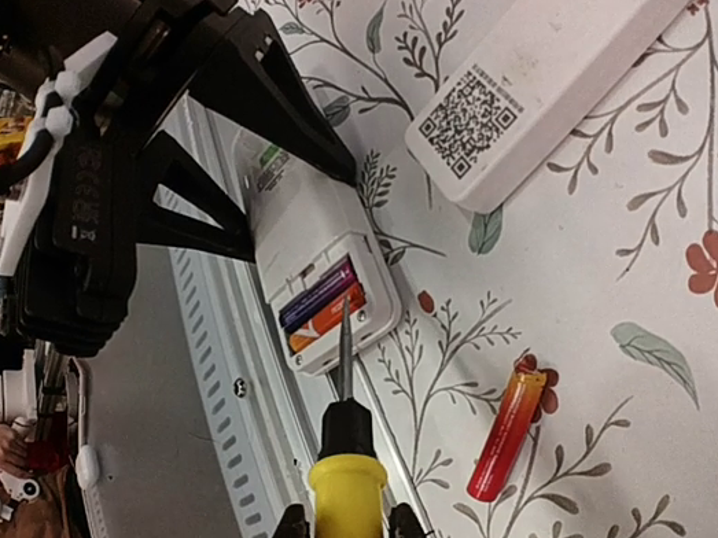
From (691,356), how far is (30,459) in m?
0.957

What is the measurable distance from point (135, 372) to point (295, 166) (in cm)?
26.4

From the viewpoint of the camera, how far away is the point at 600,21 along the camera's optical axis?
0.337 ft

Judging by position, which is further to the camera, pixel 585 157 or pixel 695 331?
pixel 585 157

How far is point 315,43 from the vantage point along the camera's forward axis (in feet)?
0.745

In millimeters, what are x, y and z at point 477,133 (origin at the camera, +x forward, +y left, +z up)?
(129, -34, 39)

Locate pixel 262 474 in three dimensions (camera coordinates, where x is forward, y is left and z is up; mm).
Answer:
(215, 47, -102)

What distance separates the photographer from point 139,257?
1.220 feet

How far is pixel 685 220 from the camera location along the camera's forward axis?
10.3 centimetres

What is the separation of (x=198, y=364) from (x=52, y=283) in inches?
7.56

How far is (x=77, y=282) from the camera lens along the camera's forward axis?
0.298 feet

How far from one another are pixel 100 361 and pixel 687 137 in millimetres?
514

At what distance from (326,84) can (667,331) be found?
182 mm

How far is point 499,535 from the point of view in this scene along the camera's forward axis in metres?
0.128

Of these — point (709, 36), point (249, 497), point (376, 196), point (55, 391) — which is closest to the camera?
point (709, 36)

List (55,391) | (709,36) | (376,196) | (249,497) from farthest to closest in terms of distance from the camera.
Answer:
(55,391)
(249,497)
(376,196)
(709,36)

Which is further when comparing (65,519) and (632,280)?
(65,519)

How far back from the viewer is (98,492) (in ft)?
1.463

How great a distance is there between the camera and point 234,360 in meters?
0.242

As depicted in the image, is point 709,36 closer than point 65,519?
Yes

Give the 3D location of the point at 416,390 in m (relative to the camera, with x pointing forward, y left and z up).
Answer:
(0.160, -0.020, -0.042)

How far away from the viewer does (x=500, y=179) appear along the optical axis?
131mm

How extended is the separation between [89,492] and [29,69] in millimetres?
545
